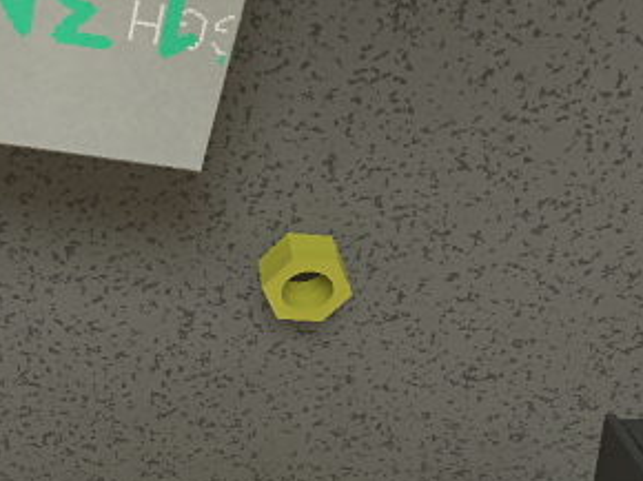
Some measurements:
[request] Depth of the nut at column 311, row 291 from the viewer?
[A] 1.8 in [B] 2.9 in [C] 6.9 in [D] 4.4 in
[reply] C
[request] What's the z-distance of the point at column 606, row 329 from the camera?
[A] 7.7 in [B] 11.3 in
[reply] A
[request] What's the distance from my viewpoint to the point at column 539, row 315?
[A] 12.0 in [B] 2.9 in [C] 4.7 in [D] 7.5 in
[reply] D
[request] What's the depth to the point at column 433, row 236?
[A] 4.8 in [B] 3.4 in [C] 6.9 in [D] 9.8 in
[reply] C
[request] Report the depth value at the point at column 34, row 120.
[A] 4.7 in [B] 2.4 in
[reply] A
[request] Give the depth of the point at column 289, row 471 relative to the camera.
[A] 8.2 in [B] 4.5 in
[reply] A
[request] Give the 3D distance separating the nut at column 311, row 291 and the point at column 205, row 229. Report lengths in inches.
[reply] 0.8 in
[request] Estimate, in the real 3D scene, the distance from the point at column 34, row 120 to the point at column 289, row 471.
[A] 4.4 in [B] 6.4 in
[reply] A
